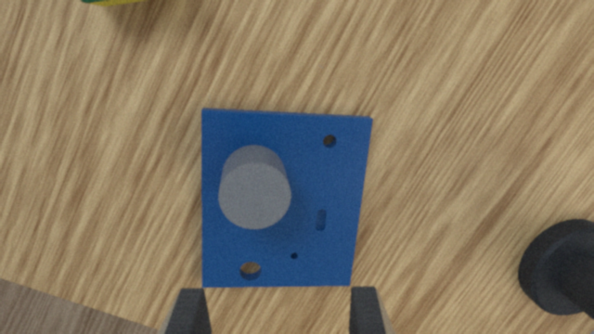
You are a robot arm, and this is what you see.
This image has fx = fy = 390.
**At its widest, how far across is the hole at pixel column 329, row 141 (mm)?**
~10 millimeters

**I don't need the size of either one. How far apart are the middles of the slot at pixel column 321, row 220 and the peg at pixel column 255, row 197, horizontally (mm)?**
~64 millimeters

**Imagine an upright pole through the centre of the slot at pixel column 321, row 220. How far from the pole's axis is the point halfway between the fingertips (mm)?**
~66 millimeters

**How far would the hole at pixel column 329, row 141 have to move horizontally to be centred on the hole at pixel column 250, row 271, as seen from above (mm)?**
~121 millimeters

